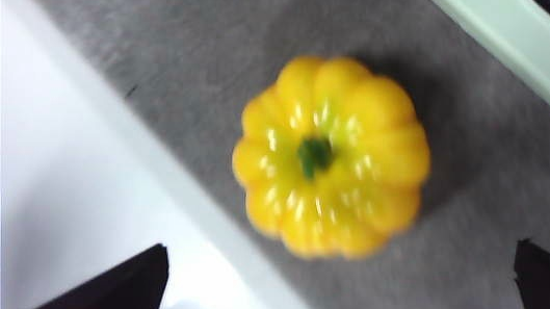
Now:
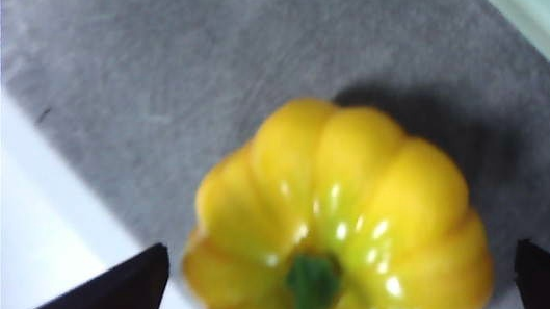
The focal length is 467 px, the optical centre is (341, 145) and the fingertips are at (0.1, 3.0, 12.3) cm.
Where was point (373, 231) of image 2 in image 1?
[348, 122]
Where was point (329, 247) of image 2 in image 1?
[323, 134]
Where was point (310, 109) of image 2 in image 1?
[311, 60]
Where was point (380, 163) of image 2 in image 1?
[352, 86]
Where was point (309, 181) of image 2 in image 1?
[309, 98]
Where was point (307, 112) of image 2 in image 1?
[308, 61]
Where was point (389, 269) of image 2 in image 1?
[359, 144]
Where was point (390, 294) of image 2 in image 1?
[361, 159]
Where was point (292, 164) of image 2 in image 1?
[299, 90]
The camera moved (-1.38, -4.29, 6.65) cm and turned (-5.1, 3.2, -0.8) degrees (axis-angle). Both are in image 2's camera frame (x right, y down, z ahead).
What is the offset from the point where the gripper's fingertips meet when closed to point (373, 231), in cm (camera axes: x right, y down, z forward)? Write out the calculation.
In image 1: (348, 122)
Lens distortion: small
With the camera's turn undone = (348, 122) rotated by (5.1, -3.2, 0.8) degrees = (322, 80)
Disparity in y = 80 - 231 = -151 px
Pixels from centre = 80 - 145 = -65 px
Depth = (focal length * move down - pixels from centre * move ahead) / disparity = (467 * (-4.29) - (-65) * 6.65) / (-151) = (-2003.43 - (-432.25)) / (-151) = -1571.18 / (-151) = 10.4 cm
Right of the camera = (x - centre x) * depth / focal length = (373 - 341) * 10.4 / 467 = 0.7 cm
Down from the camera = (y - centre y) * depth / focal length = (231 - 145) * 10.4 / 467 = 1.9 cm
From the fingertips = (right, down, depth) - fingertips = (0.7, 1.9, 10.4) - (0.1, 3.0, 12.3) = (0.6, -1.1, -1.9) cm
Is that point where the fingertips would close? maybe
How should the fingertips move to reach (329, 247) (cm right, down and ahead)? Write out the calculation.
In image 1: (323, 134)
Lens distortion: small
With the camera's turn undone = (323, 134) rotated by (5.1, -3.2, 0.8) degrees = (297, 92)
Disparity in y = 92 - 247 = -155 px
Pixels from centre = 92 - 145 = -53 px
Depth = (focal length * move down - pixels from centre * move ahead) / disparity = (467 * (-4.29) - (-53) * 6.65) / (-155) = (-2003.43 - (-352.45)) / (-155) = -1650.98 / (-155) = 10.7 cm
Right of the camera = (x - centre x) * depth / focal length = (329 - 341) * 10.7 / 467 = -0.3 cm
Down from the camera = (y - centre y) * depth / focal length = (247 - 145) * 10.7 / 467 = 2.3 cm
From the fingertips = (right, down, depth) - fingertips = (-0.3, 2.3, 10.7) - (0.1, 3.0, 12.3) = (-0.4, -0.7, -1.6) cm
Is that point where the fingertips would close? maybe
